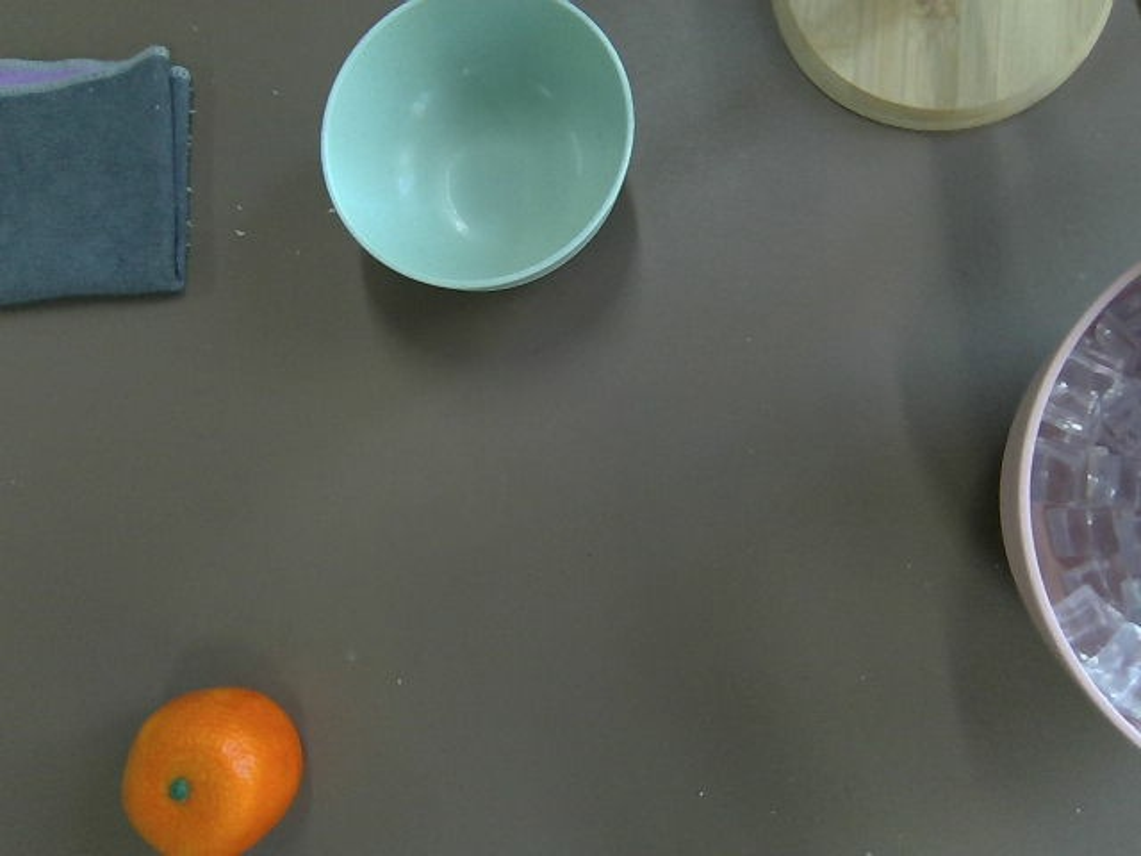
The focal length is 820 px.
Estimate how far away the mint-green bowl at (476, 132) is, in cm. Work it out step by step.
Real span ~ 13.2 cm
Edge pixels: (323, 145), (632, 145)
Apparent span = 632 - 323 = 309 px
Depth = focal length * real span / apparent span = 820 * 13.2 / 309 = 35.0 cm
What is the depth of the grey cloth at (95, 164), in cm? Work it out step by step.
Real span ~ 12.4 cm
Edge pixels: (95, 61), (95, 295)
Apparent span = 295 - 61 = 234 px
Depth = focal length * real span / apparent span = 820 * 12.4 / 234 = 43.5 cm
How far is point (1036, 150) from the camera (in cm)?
36.7
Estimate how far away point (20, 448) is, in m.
0.426
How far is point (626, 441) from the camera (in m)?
0.381
